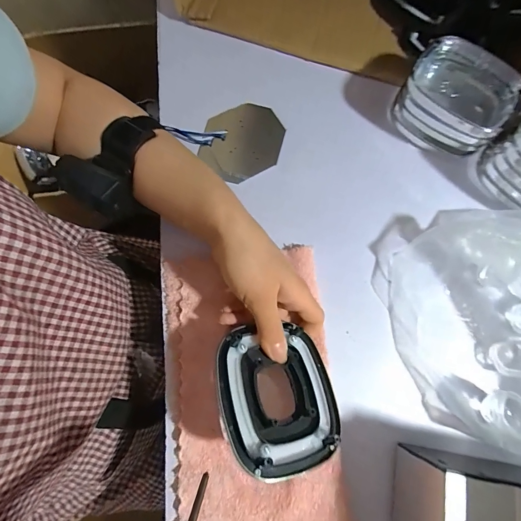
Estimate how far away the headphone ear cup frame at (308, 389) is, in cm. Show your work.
Edges: (283, 323), (283, 480)
Actual span: about 13.1 cm
Span in the image = 480 - 323 = 157 px
Focal length: about 330 px
Depth = focal length * actual span / span in the image = 330 * 13.1 / 157 = 27.5 cm
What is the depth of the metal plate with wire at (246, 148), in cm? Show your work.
Edges: (199, 147), (281, 147)
Actual span: about 9.8 cm
Span in the image = 281 - 199 = 82 px
Depth = focal length * actual span / span in the image = 330 * 9.8 / 82 = 39.4 cm
